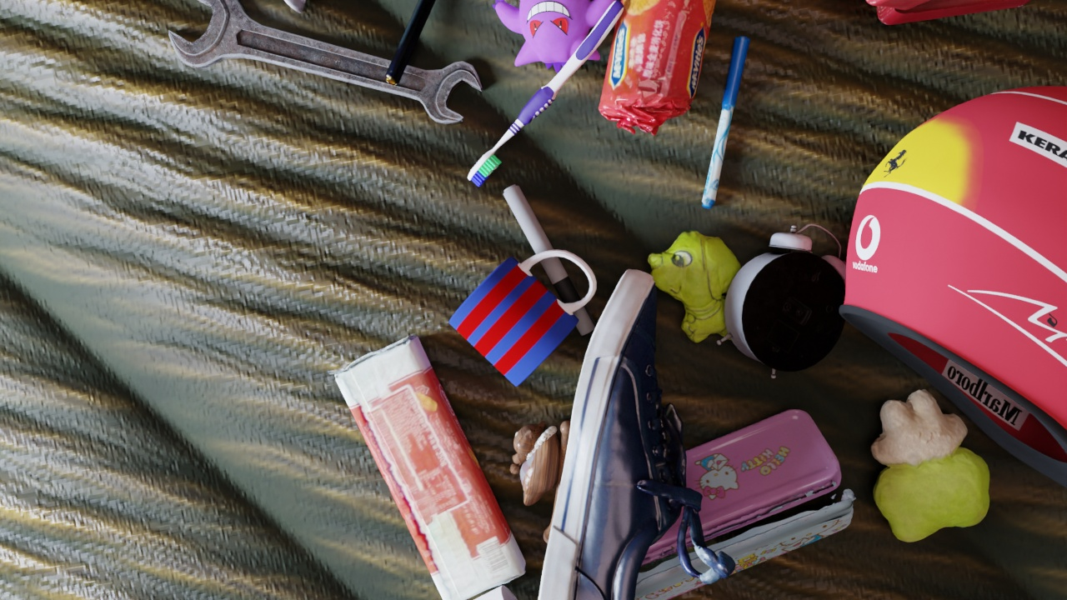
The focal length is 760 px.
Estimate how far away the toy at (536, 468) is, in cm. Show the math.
Endpoints: (539, 422), (529, 506)
Physical size ≈ 7.0 cm
Size in pixels = √((539 − 529)² + (506 − 422)²) = 85 px
Depth = focal length × physical size ÷ size in pixels = 760 × 7.0 ÷ 85 = 62.6 cm
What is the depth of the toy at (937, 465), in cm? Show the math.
Endpoints: (918, 389), (918, 541)
Physical size ≈ 12.3 cm
Size in pixels = 541 − 389 = 152 px
Depth = focal length × physical size ÷ size in pixels = 760 × 12.3 ÷ 152 = 61.5 cm
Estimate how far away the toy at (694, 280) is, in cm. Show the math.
Endpoints: (672, 243), (726, 334)
Physical size ≈ 8.7 cm
Size in pixels = √((726 − 672)² + (334 − 243)²) = 106 px
Depth = focal length × physical size ÷ size in pixels = 760 × 8.7 ÷ 106 = 62.4 cm
